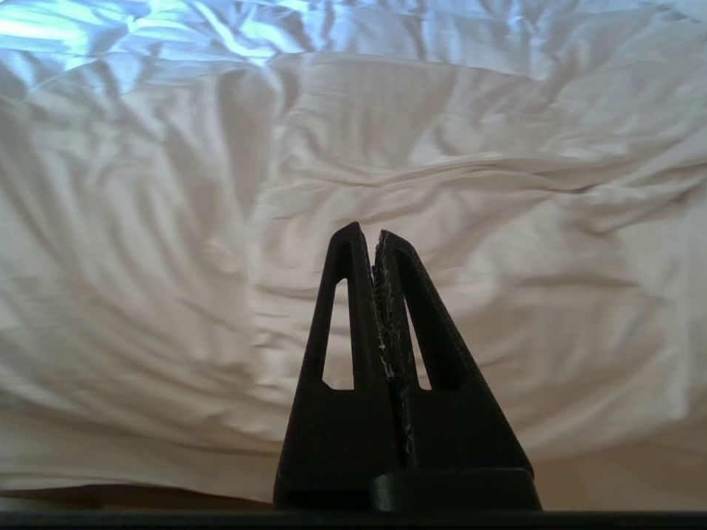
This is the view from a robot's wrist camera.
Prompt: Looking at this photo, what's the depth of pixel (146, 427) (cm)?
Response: 35.0 cm

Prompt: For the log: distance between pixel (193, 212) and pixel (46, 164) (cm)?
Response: 14.8 cm

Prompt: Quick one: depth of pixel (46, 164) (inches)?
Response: 16.1 in

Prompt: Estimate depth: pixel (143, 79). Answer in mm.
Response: 559 mm

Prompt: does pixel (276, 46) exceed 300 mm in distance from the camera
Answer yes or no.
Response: yes

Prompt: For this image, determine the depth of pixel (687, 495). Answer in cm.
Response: 44.5 cm

